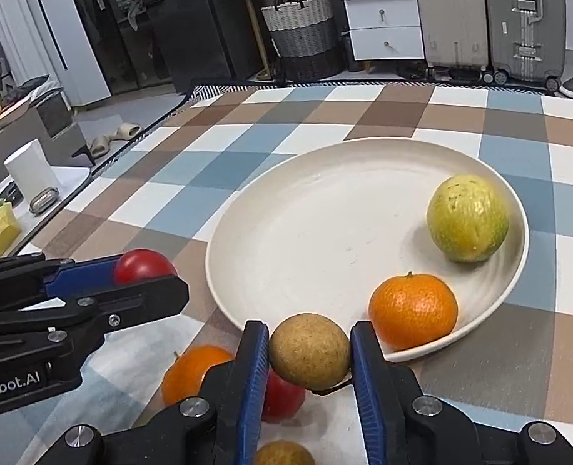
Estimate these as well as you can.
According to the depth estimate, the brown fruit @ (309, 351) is 10.6 cm from the camera.
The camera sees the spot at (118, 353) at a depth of 22.9 cm.
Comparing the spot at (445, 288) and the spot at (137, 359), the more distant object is the spot at (137, 359).
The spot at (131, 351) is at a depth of 22.7 cm.
